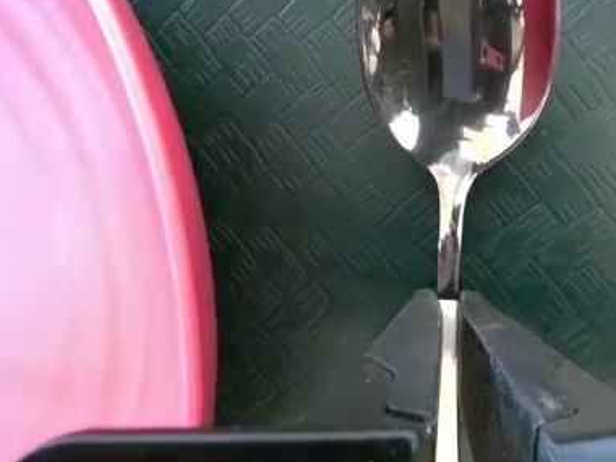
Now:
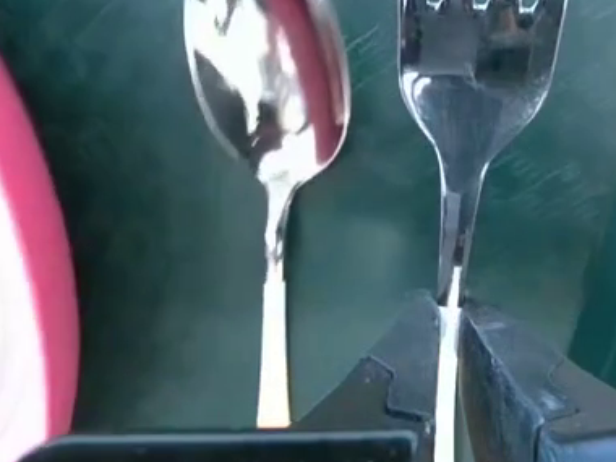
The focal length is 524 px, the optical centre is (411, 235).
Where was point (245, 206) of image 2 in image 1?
[394, 192]
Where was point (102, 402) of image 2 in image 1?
hidden
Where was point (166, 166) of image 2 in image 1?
[301, 154]
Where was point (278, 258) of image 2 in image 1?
[438, 248]
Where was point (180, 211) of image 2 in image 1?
[317, 205]
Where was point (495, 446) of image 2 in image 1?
on the gripper
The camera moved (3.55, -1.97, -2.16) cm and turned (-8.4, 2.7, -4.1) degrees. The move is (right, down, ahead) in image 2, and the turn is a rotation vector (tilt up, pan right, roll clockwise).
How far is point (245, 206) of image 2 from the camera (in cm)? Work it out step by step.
Match in image 1: (394, 192)
Lens distortion: small
Without the rotation = (394, 192) rotated by (8.4, -2.7, 4.1) degrees = (375, 111)
Disparity in x = 375 - 245 = 130 px
Pixels from centre = 375 - 411 = -36 px
Depth = (focal length × move right - pixels from centre × move ahead) / disparity = (524 × 3.55 - (-36) × (-2.16)) / 130 = (1860.2 - 77.76) / 130 = 1782.44 / 130 = 13.7 cm
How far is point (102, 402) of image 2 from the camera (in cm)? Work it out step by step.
Match in image 1: hidden, so can't triangulate
Depth by eye ≈ 15.9 cm
